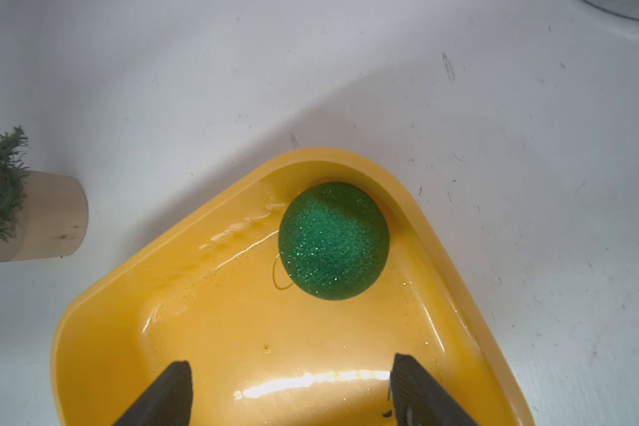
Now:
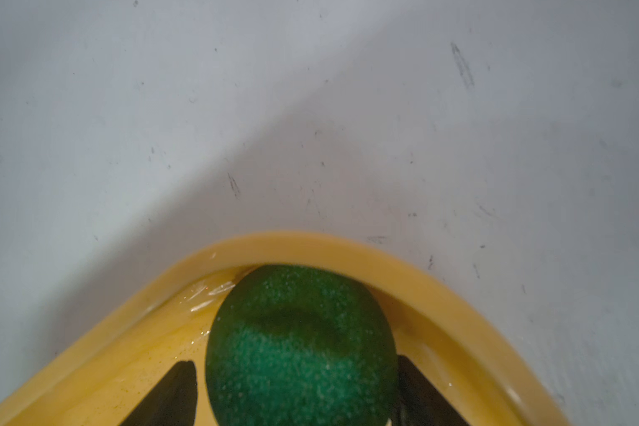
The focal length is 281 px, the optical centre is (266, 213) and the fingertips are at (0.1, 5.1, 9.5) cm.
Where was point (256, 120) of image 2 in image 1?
[312, 97]
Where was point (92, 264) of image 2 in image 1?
[185, 192]
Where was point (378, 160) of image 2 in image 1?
[391, 125]
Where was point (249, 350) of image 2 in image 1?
[312, 215]
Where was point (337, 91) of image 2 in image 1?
[368, 80]
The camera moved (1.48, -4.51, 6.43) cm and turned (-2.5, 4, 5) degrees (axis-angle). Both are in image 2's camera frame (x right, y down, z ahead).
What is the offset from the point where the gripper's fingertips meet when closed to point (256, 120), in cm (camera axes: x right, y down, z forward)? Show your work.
Same point in image 1: (312, 97)
Lens distortion: small, but non-square pixels can throw off triangulation
Estimated depth ≈ 12.7 cm
Right of the camera ≈ -0.5 cm
Down from the camera ≈ -3.9 cm
From the fingertips = (right, down, depth) - fingertips = (-0.5, -3.9, 12.7) - (0.1, 5.1, 9.5) = (-0.6, -9.0, 3.2) cm
Is that point where the fingertips would close? no
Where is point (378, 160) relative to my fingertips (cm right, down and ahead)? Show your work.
Same point in image 1: (391, 125)
Lens distortion: small, but non-square pixels can throw off triangulation
Estimated depth ≈ 11.3 cm
Right of the camera = (x - centre x) × depth / focal length = (378 - 266) × 11.3 / 281 = 4.5 cm
Down from the camera = (y - centre y) × depth / focal length = (160 - 213) × 11.3 / 281 = -2.1 cm
From the fingertips = (right, down, depth) - fingertips = (4.5, -2.1, 11.3) - (0.1, 5.1, 9.5) = (4.4, -7.2, 1.8) cm
Is that point where the fingertips would close? no
